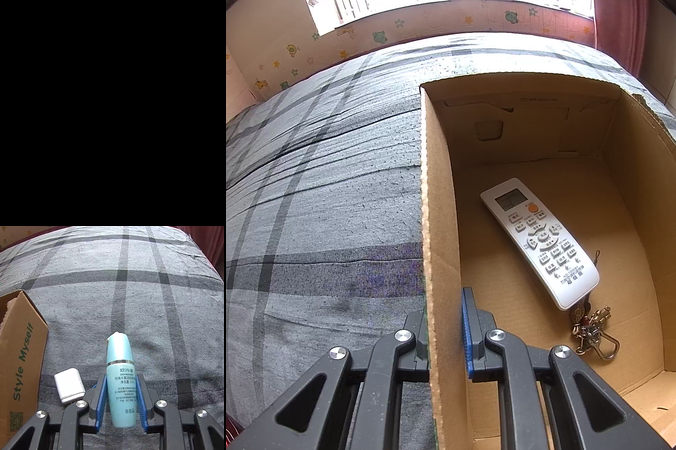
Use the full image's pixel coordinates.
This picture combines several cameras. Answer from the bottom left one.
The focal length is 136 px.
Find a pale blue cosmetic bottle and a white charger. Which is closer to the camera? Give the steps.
Pale blue cosmetic bottle: pixel (121, 377), depth ≈ 11.0 cm
White charger: pixel (69, 386), depth ≈ 19.3 cm
Depths: 11.0 < 19.3
Closer to the camera: pale blue cosmetic bottle
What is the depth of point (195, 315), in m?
0.28
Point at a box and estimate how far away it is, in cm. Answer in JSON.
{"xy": [14, 357], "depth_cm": 14.8}
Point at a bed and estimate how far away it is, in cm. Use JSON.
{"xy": [146, 289], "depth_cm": 31.1}
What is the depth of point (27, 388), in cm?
17.1
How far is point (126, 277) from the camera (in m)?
0.33
